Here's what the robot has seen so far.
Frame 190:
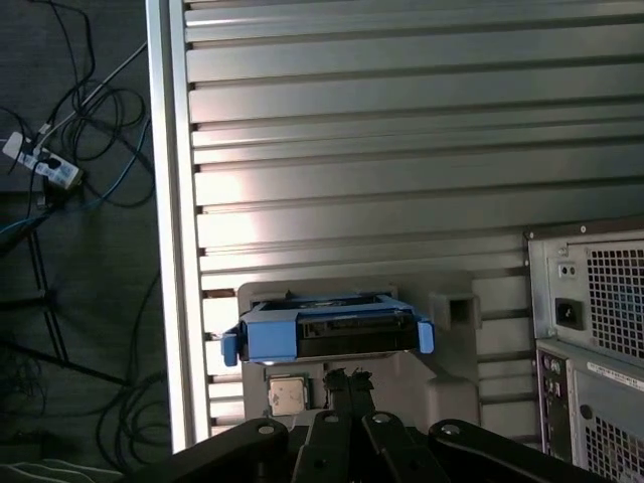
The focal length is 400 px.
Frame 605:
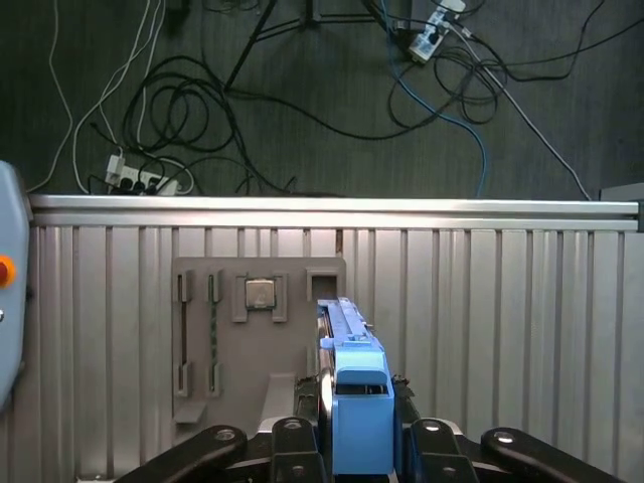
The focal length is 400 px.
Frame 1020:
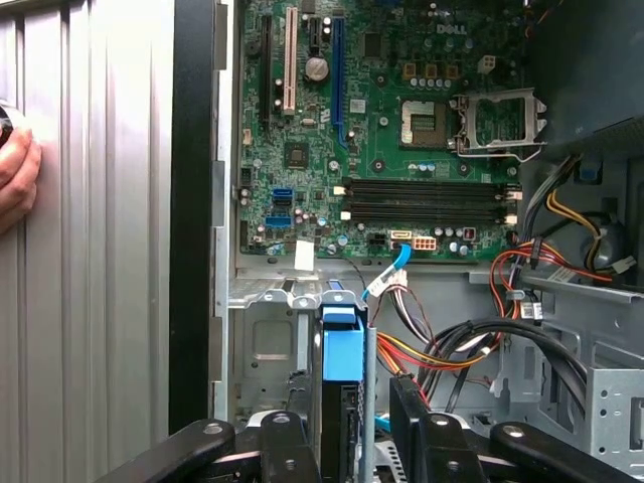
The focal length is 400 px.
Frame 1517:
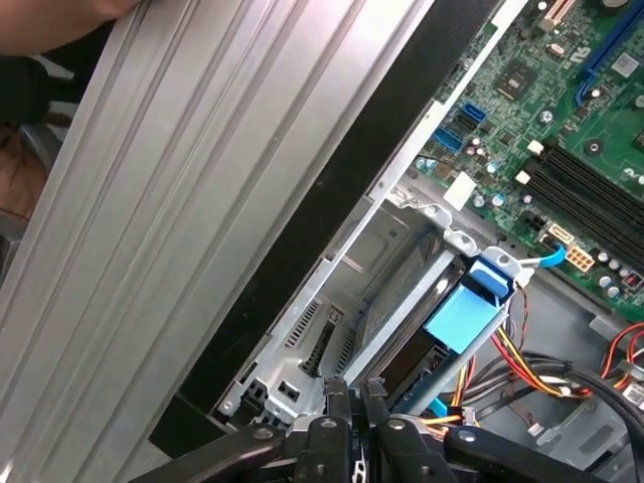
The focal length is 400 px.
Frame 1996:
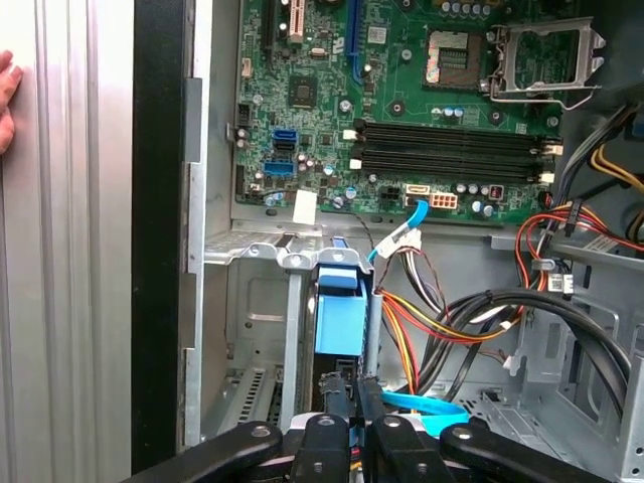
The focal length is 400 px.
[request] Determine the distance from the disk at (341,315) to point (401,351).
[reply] About 0.105m
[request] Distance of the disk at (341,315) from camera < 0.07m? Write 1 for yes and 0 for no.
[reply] 0
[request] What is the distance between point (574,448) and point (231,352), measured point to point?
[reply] About 0.263m
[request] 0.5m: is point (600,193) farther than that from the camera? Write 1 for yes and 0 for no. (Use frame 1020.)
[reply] 0
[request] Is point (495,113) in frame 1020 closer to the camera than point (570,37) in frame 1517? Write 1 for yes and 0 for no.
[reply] 0
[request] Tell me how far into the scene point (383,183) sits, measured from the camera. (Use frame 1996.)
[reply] About 0.309m
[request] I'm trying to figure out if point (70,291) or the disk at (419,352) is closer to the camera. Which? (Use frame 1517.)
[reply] The disk at (419,352)
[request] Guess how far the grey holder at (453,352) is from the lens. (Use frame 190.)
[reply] About 0.368m
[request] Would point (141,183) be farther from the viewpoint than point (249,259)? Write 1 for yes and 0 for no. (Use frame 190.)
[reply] 1
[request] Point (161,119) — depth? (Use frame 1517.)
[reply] About 0.353m
